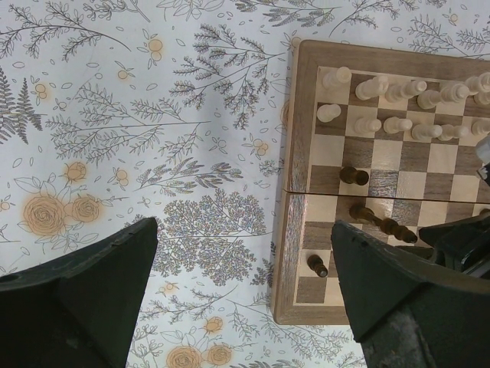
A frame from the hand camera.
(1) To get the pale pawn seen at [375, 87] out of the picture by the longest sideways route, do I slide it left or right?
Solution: left
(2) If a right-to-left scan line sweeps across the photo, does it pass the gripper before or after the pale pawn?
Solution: after
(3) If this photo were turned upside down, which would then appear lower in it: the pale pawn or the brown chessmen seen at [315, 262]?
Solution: the pale pawn
